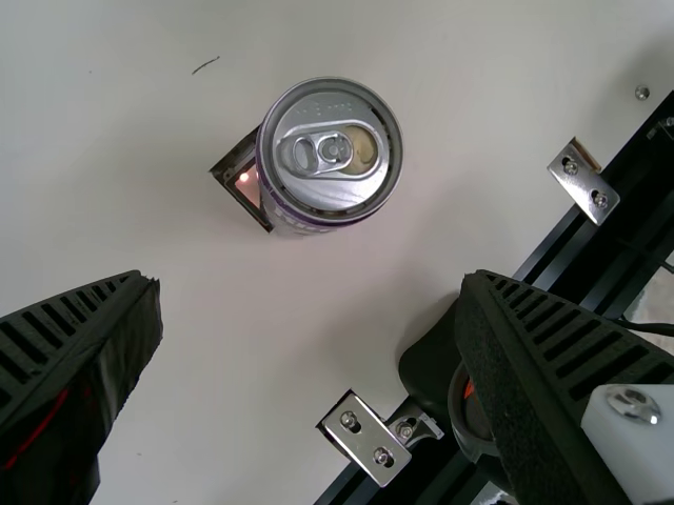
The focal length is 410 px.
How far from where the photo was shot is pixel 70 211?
10.73 inches

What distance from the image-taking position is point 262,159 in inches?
5.95

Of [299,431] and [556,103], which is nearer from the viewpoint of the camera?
[299,431]

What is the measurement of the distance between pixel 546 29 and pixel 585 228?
171mm

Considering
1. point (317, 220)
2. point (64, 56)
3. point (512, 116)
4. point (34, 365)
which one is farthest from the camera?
point (512, 116)

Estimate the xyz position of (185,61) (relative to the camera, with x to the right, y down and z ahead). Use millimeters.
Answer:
(-107, -130, 287)

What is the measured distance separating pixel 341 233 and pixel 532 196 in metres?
0.165

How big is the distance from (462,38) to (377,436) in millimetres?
320

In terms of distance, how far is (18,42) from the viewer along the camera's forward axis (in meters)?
0.267

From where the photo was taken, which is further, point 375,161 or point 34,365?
point 375,161

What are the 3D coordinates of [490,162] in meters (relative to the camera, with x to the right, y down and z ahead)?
(0.124, -0.068, 0.332)

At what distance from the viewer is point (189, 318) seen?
287 mm

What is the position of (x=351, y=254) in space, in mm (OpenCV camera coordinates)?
(11, 6, 309)

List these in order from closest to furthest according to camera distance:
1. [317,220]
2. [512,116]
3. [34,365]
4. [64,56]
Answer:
[34,365] < [317,220] < [64,56] < [512,116]

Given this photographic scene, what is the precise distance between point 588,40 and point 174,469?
47.3 centimetres

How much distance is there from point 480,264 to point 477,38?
0.183 m

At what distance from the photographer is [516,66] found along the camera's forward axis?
0.336 meters

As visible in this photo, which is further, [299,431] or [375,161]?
[299,431]

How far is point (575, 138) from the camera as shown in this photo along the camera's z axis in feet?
1.137

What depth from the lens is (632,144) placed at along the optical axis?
35.8 centimetres

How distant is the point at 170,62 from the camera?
0.285 meters

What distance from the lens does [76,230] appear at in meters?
0.273

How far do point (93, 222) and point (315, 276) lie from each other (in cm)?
15.6
